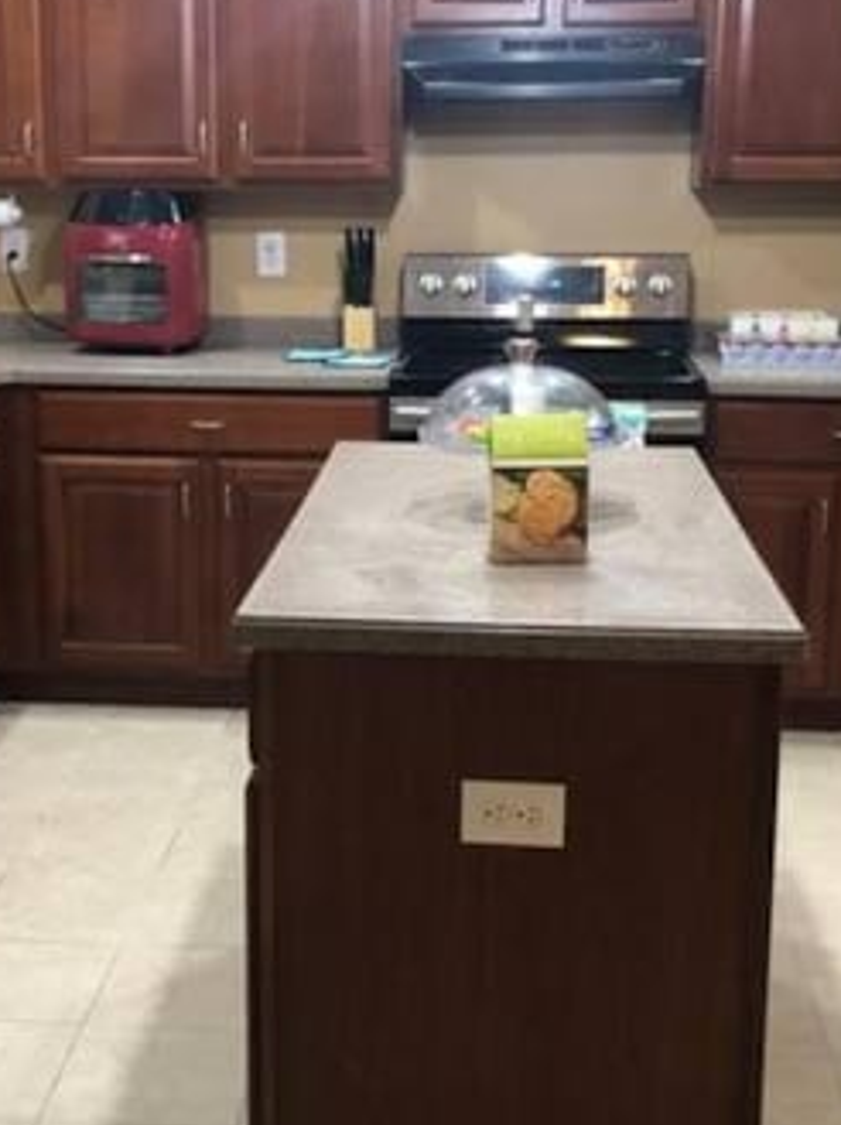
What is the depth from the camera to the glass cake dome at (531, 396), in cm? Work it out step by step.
Edge pixels: (419, 424), (646, 415)
Physical size across the view ≈ 35.4 cm
Apparent size = sqrt((646 - 419)^2 + (424 - 415)^2) = 227 px
Focal length ≈ 1730 px
Distance from the camera = focal length * physical size / apparent size = 1730 * 35.4 / 227 = 269.8 cm
